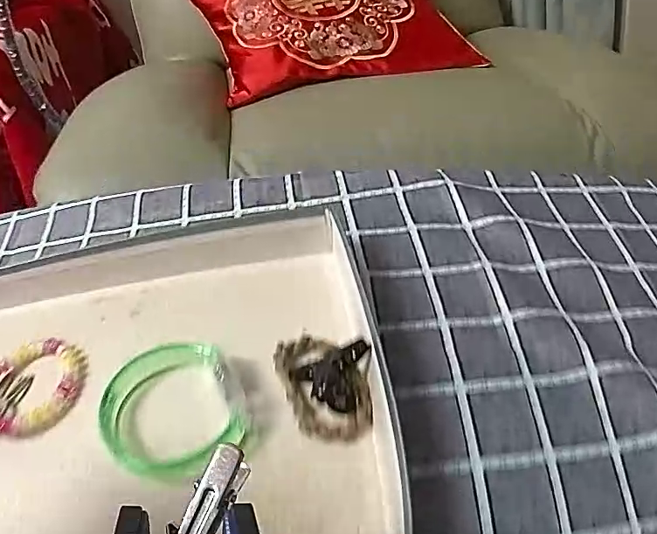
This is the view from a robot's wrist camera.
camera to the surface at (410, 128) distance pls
66.5 centimetres.

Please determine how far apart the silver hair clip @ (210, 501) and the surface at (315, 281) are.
21.4 centimetres.

